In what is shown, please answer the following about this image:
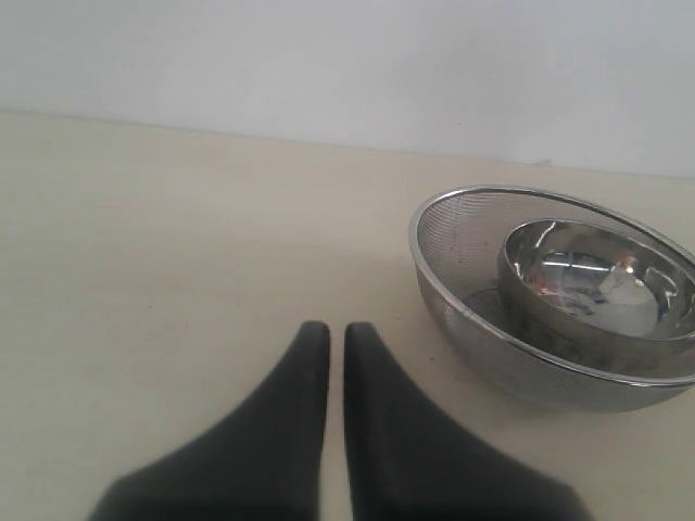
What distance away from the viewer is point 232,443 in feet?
0.226

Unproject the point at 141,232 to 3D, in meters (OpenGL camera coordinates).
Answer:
(-0.167, 0.003, -0.441)

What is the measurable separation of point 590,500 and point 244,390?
18.8cm

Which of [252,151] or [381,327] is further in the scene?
[252,151]

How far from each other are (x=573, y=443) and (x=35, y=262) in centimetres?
37.8

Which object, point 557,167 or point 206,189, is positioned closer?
point 206,189

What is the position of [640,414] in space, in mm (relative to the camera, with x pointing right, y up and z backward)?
(180, -108, -329)

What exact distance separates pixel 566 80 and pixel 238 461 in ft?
2.273

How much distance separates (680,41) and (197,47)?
0.563m

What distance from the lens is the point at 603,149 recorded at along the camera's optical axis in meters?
0.712

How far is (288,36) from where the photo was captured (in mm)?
616

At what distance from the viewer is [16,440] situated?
26.6 centimetres

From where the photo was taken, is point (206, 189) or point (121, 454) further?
point (206, 189)

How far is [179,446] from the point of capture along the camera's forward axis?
270 mm

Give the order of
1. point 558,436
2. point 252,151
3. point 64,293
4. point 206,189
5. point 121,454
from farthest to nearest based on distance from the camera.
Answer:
point 252,151, point 206,189, point 64,293, point 558,436, point 121,454

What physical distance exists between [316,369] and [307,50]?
58.7 centimetres

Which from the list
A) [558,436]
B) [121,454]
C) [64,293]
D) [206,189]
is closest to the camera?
[121,454]

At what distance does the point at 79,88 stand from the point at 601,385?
2.082ft

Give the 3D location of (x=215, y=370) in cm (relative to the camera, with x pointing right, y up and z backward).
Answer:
(-7.6, -7.9, -31.6)

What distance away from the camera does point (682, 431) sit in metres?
0.320

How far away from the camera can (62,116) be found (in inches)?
26.04

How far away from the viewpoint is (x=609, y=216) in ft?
1.224

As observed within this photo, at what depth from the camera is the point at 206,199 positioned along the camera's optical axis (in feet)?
1.654
